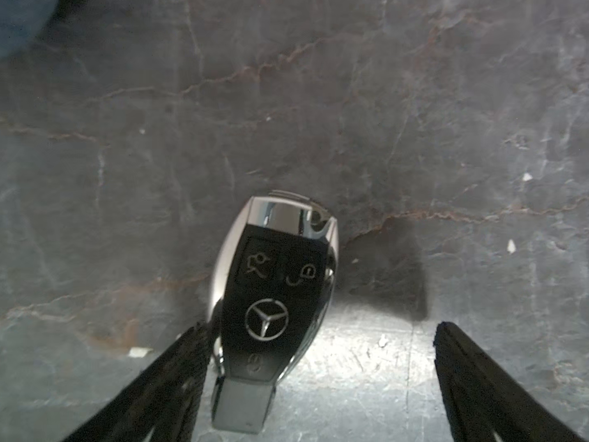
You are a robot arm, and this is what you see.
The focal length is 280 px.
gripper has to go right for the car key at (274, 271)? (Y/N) N
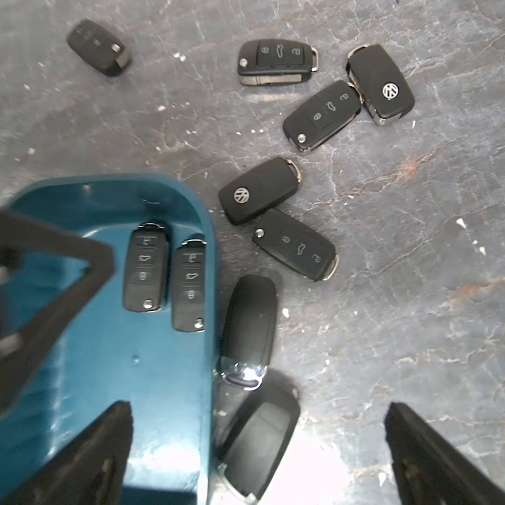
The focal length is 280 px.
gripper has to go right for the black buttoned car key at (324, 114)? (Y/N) Y
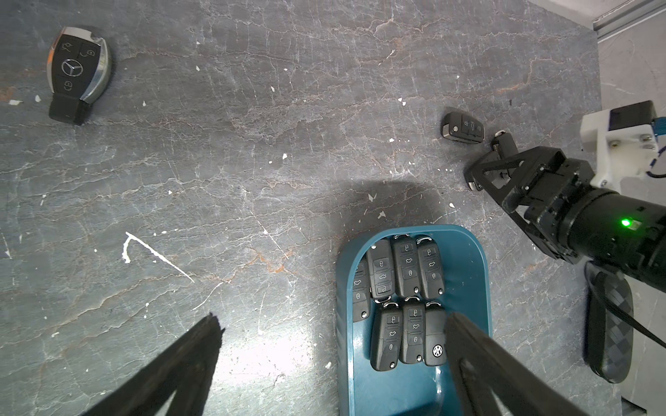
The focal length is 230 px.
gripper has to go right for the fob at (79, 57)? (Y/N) N
